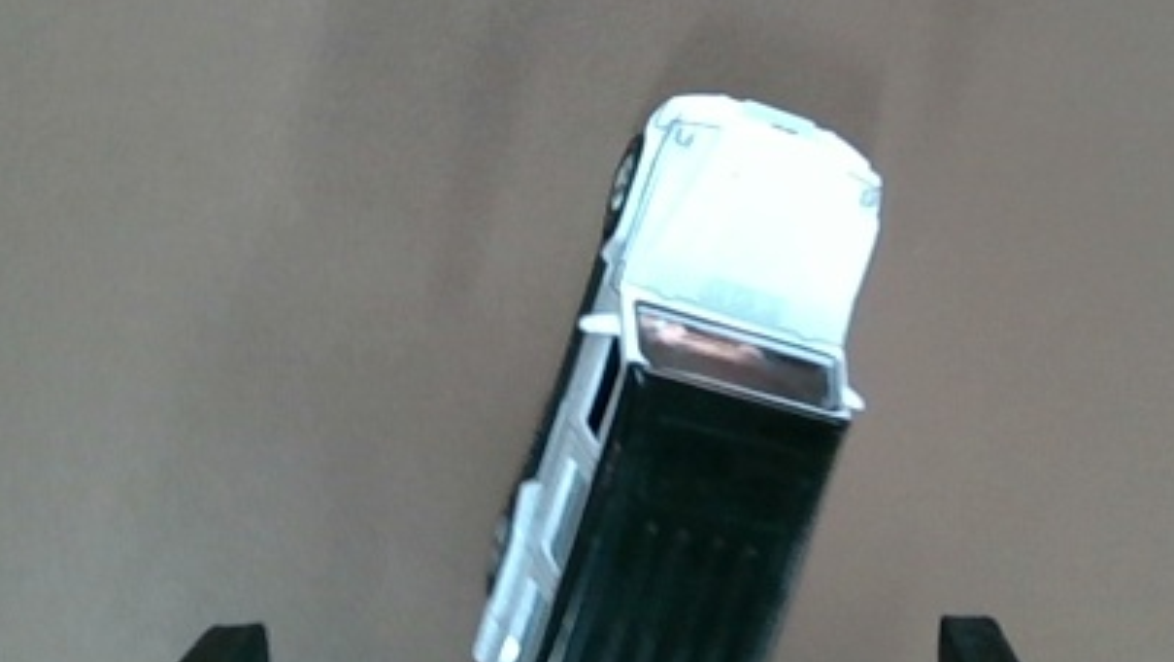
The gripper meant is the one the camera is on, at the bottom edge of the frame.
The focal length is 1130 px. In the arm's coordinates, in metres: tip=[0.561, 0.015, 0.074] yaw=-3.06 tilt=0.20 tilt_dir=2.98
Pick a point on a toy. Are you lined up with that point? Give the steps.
Toy: at (688, 456)
Where the gripper would land: (583, 540)
Gap right in the picture ≈ 0.019 m
Gap up in the picture ≈ 0.013 m
Picture right, in the arm's axes = (cos(yaw), sin(yaw)) = (cos(-3.06), sin(-3.06)) = (-0.997, -0.082)
Picture up, in the arm's axes = (-sin(yaw), cos(yaw)) = (0.082, -0.997)
Move = gap right · picture right + gap up · picture up = 0.019 · (-0.997, -0.082) + 0.013 · (0.082, -0.997) = (-0.018, -0.015) m
Target = tip + move = (0.561, 0.015) + (-0.018, -0.015) = (0.543, 0.000) m
Distance to move = √((-0.018)² + (-0.015)²) = 0.023 m
Lined up (within 0.02 m)? 0.023 ≥ 0.02, so no
